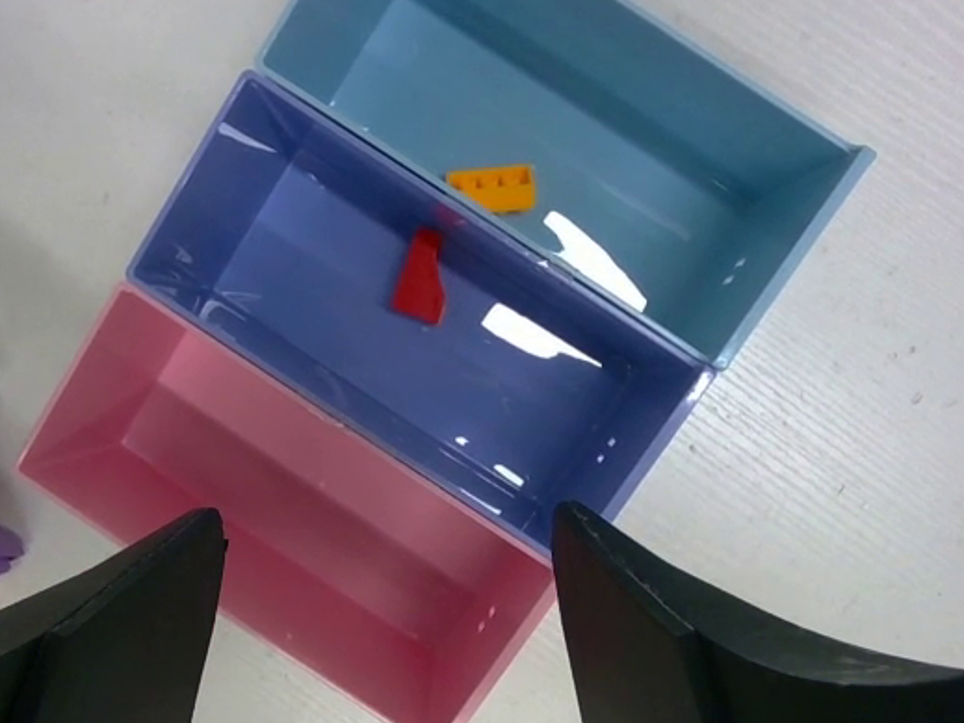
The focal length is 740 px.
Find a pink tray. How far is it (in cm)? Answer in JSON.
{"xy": [361, 569], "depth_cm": 29.9}
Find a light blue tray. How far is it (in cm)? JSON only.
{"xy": [688, 186], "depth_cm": 27.5}
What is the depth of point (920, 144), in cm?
26.9
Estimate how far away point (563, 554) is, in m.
0.137
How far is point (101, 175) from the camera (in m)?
0.296
